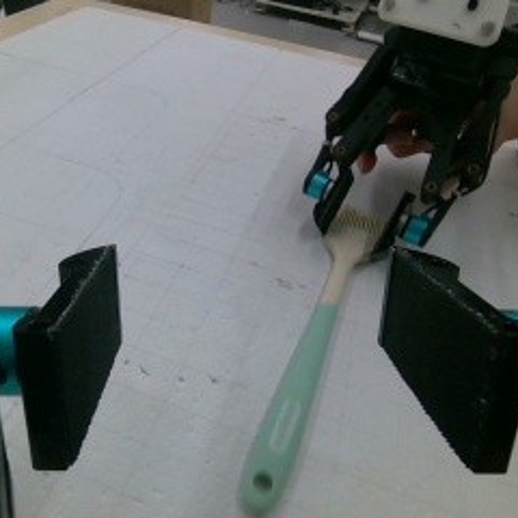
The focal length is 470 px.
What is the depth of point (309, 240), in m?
0.29
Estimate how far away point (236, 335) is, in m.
0.23
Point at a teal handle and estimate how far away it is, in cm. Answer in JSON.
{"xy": [275, 445], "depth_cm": 18.6}
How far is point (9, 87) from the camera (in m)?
0.40
